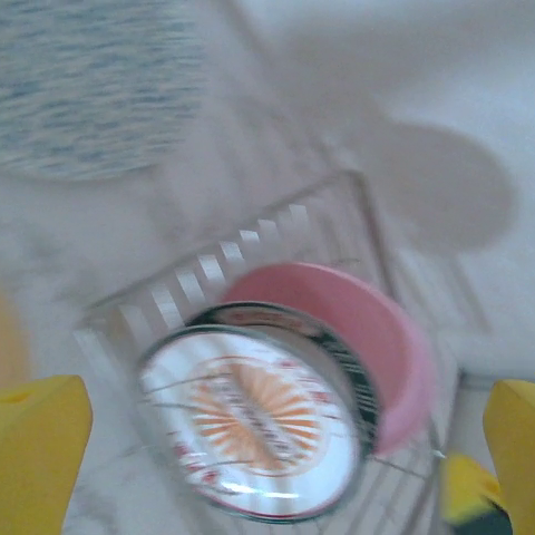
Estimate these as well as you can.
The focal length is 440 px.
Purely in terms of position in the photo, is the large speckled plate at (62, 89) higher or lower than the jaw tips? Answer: higher
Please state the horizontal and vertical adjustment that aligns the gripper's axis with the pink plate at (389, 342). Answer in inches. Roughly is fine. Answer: right: 3 inches, then down: 6 inches
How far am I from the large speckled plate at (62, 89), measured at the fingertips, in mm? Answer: about 323 millimetres
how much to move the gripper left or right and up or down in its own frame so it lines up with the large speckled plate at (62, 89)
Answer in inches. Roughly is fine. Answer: left: 7 inches, then up: 1 inch
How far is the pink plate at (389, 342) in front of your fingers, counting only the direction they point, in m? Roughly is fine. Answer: about 0.20 metres
